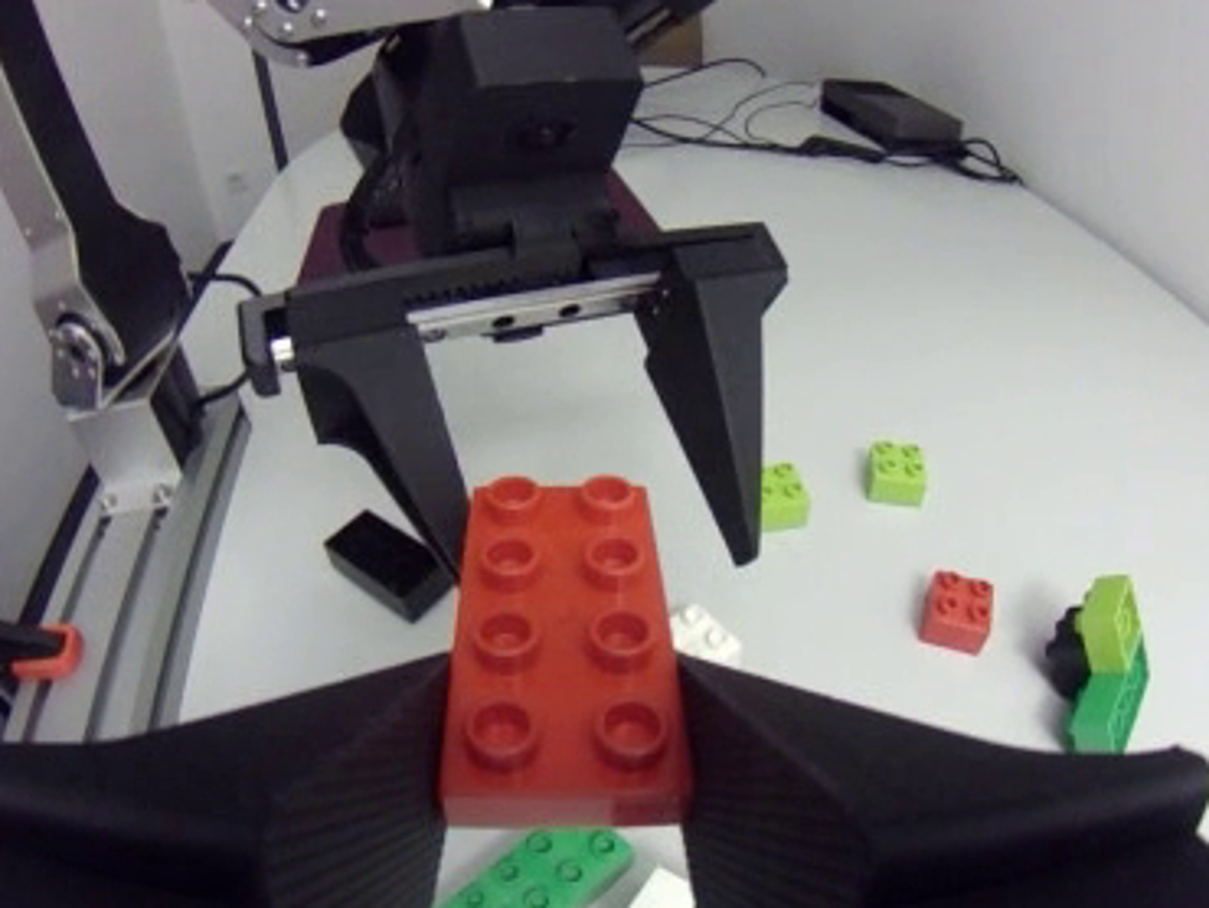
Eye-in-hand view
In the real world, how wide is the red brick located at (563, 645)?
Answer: 3.1 cm
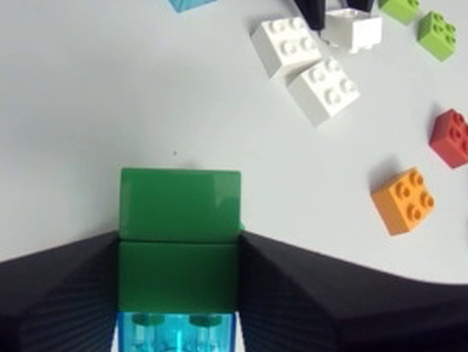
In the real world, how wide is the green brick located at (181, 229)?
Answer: 1.8 cm
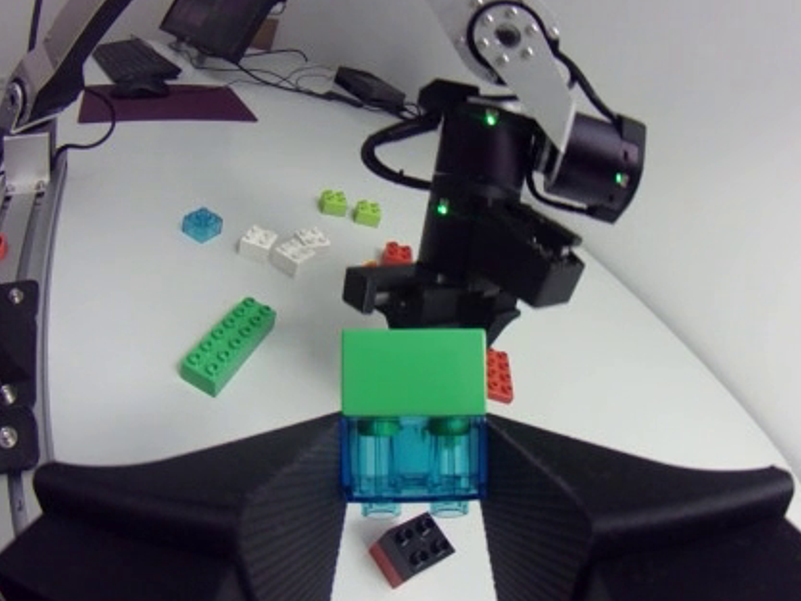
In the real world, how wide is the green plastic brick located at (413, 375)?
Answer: 1.9 cm
